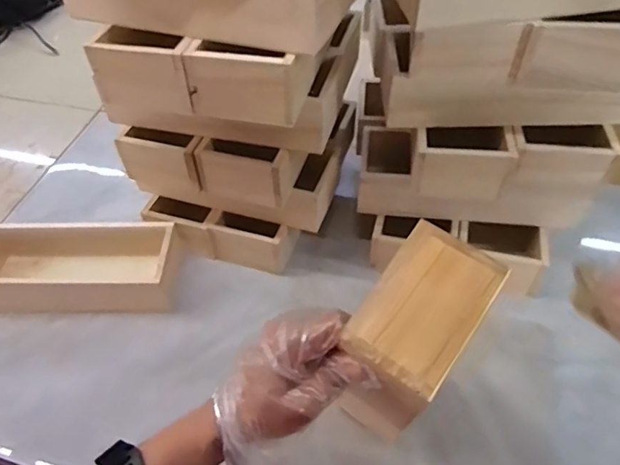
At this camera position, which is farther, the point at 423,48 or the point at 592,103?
the point at 592,103

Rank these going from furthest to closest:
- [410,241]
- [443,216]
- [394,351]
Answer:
1. [443,216]
2. [410,241]
3. [394,351]

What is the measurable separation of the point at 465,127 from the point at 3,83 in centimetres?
102.8

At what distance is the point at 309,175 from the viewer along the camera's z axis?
2.041 feet

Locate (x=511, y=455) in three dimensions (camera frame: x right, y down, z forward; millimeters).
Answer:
(202, 224, 524)

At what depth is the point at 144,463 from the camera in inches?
12.79

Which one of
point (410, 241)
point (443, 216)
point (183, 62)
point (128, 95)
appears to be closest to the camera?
point (410, 241)

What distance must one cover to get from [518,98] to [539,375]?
295mm

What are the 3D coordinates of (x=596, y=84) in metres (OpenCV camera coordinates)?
(0.272, -0.141, 0.502)

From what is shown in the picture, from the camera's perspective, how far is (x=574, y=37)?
46.6 cm

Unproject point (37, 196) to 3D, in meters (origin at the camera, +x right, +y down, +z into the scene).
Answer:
(-0.449, -0.059, 0.801)

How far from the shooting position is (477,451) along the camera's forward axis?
1.743 feet

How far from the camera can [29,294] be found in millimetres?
629

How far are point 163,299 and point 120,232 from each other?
118mm

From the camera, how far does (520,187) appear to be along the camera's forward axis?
0.58 metres

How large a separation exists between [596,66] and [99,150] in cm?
77.6

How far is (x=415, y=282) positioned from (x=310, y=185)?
311 millimetres

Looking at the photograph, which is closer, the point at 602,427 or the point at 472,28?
the point at 472,28

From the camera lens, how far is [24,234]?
677mm

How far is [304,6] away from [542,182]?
33.6 centimetres

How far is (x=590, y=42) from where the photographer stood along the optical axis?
467 millimetres

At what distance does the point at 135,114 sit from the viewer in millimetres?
529

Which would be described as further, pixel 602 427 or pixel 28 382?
pixel 28 382
